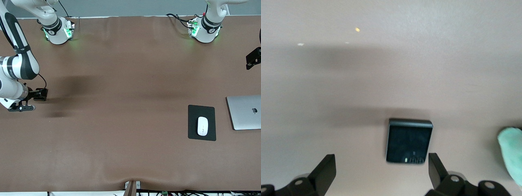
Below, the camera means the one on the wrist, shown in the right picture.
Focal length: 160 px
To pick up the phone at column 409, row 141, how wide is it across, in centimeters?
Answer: 6.9
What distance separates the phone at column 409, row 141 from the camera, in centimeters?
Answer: 26.3
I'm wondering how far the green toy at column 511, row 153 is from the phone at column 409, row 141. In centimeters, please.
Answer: 16.2
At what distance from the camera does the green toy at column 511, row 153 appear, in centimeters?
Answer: 24.8
